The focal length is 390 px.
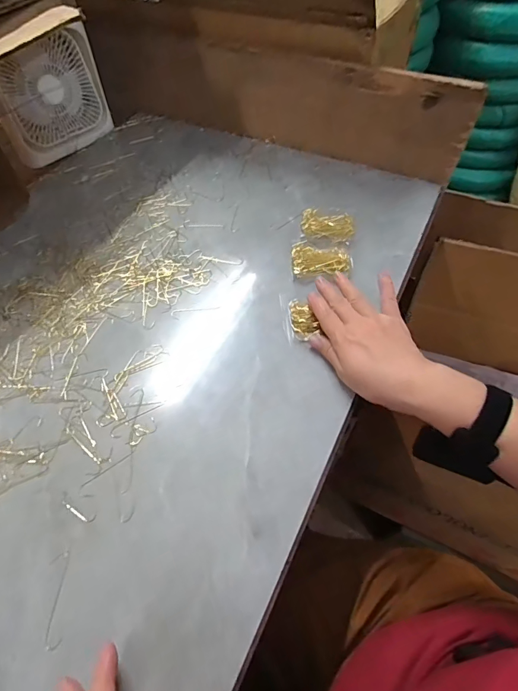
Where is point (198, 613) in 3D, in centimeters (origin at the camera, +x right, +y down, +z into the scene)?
(-4.8, 20.8, 31.5)

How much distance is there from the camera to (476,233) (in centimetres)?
113.4

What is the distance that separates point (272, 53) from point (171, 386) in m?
0.539

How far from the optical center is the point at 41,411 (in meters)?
0.402

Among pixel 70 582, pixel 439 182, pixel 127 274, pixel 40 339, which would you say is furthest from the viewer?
pixel 439 182

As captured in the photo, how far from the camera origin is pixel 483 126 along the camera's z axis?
142.6cm

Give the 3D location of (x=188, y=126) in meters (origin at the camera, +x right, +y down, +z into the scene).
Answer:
(-0.140, -0.435, 0.747)

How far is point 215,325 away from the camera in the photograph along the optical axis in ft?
1.541

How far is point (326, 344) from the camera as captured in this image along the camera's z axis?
431 millimetres

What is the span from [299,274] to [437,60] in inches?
52.12

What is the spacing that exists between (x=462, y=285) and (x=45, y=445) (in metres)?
0.716

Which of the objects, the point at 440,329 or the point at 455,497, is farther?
the point at 440,329

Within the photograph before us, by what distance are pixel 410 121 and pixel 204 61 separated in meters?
0.364

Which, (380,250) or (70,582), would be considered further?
(380,250)

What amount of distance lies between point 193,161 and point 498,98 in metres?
1.223

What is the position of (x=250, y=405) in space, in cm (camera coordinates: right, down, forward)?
(-1.0, 6.1, 41.0)

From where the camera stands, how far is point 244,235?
0.562 metres

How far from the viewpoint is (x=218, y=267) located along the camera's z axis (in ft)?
1.722

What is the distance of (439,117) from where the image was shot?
554 mm

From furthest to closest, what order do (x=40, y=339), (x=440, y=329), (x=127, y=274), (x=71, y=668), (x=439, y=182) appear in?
(x=440, y=329), (x=439, y=182), (x=127, y=274), (x=40, y=339), (x=71, y=668)

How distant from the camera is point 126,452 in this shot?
38.0 centimetres

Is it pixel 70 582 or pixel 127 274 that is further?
pixel 127 274

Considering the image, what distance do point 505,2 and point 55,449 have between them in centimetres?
159.9
